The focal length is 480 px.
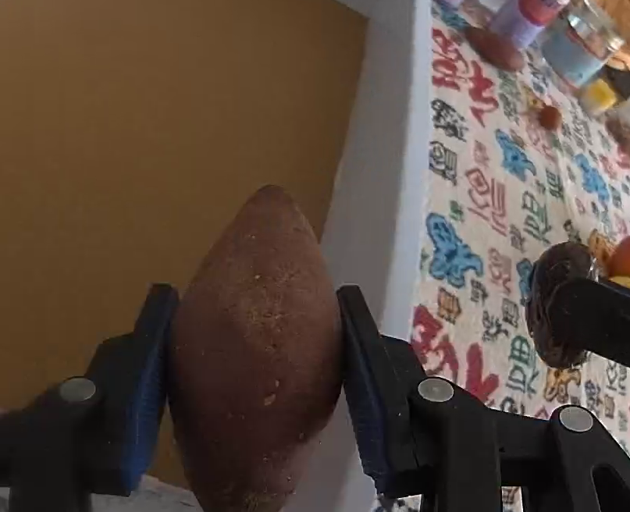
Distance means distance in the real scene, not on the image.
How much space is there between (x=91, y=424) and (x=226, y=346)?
0.102ft

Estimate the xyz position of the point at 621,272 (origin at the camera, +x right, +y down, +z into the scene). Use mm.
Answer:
(331, 31, 445)

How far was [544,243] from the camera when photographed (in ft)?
1.41

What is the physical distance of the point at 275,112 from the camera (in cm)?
33.3

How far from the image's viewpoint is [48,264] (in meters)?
0.22

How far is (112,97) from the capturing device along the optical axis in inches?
10.76

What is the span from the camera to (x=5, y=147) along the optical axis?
227mm

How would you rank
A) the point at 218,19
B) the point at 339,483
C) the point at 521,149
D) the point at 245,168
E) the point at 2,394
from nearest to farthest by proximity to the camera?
the point at 339,483 → the point at 2,394 → the point at 245,168 → the point at 218,19 → the point at 521,149

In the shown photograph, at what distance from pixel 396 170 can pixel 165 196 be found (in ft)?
0.43

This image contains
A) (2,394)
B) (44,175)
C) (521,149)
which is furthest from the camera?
(521,149)

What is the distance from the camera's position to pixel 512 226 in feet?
1.36

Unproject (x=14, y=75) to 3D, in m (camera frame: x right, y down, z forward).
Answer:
(-0.187, -0.108, 0.243)

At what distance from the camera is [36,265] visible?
8.48 inches

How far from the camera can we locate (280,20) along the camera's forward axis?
1.244 feet

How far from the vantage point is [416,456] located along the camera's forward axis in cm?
7.4

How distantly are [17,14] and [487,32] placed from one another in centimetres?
50.6

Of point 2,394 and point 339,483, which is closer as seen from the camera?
point 339,483

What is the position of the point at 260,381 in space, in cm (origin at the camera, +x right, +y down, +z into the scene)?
(-1.0, 2.4, 9.1)

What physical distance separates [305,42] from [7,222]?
282 millimetres

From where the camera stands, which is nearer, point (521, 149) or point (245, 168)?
point (245, 168)

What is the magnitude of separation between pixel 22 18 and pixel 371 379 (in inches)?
12.94

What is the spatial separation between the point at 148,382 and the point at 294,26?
374 mm

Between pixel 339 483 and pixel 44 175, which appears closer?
pixel 339 483
